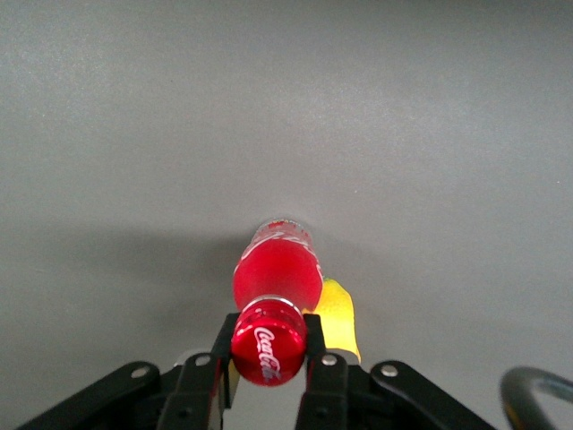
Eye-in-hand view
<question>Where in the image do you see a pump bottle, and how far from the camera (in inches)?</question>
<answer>This image doesn't seem to have a pump bottle in it.</answer>
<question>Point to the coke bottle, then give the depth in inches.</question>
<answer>[277, 272], 6.4 inches</answer>
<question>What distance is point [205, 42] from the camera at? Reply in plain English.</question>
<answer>Depth: 10.8 inches.</answer>
